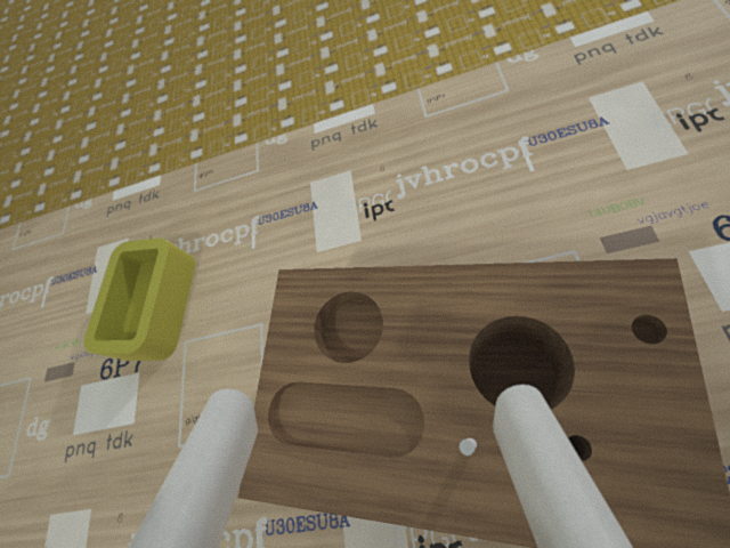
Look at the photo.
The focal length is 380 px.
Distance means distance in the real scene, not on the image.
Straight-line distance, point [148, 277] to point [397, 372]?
about 9 inches
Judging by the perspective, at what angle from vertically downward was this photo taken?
about 27 deg
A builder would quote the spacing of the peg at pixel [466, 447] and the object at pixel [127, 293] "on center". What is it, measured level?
about 10 inches
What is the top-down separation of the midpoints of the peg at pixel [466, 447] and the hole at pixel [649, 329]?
about 3 inches
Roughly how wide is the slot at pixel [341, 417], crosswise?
about 1 inch
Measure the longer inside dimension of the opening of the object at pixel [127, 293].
about 3 inches
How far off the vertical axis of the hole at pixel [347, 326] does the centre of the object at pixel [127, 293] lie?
about 7 inches
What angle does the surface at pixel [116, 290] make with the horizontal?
about 90 deg
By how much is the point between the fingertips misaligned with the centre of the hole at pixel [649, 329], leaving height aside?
about 4 inches
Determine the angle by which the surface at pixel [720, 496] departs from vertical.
about 90 deg
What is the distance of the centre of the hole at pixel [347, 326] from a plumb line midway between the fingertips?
about 2 inches
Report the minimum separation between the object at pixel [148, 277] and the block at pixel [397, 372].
about 4 inches
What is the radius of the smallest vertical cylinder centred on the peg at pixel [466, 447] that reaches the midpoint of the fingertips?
about 1 inch
